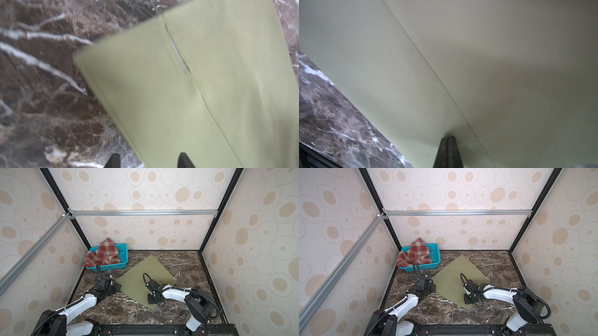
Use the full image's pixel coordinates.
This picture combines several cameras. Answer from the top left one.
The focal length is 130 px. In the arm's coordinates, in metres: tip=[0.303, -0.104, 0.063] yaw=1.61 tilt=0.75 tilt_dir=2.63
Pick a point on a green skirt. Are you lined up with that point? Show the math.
Green skirt: at (206, 90)
Spot straight below the gripper: (124, 144)
Error right in the picture ≈ 0.120 m
Error up in the picture ≈ 0.059 m
Picture right, in the arm's axes = (cos(yaw), sin(yaw)) = (cos(1.61), sin(1.61)) = (-0.039, 0.999)
Picture up, in the arm's axes = (-sin(yaw), cos(yaw)) = (-0.999, -0.039)
Move = error right × picture right + error up × picture up = 0.120 × (-0.039, 0.999) + 0.059 × (-0.999, -0.039) = (-0.064, 0.118) m
New position = tip + move = (0.303, -0.104) + (-0.064, 0.118) = (0.239, 0.014) m
Distance to move = √((-0.064)² + 0.118²) = 0.134 m
Lined up (within 0.02 m)? 0.134 ≥ 0.02, so no
